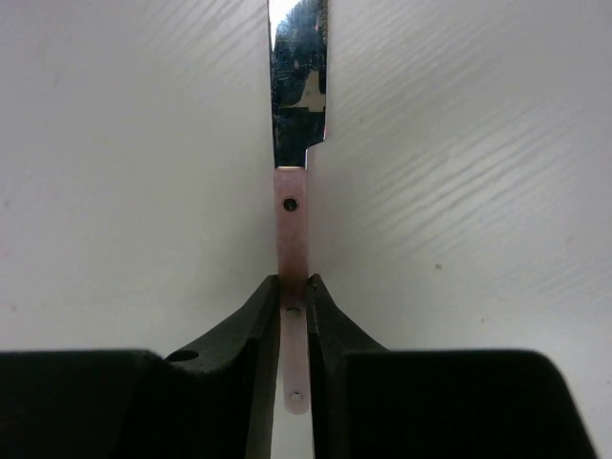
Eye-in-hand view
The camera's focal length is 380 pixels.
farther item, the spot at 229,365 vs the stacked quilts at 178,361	Not visible
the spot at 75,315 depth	7 inches
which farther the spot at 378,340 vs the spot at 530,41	The spot at 378,340
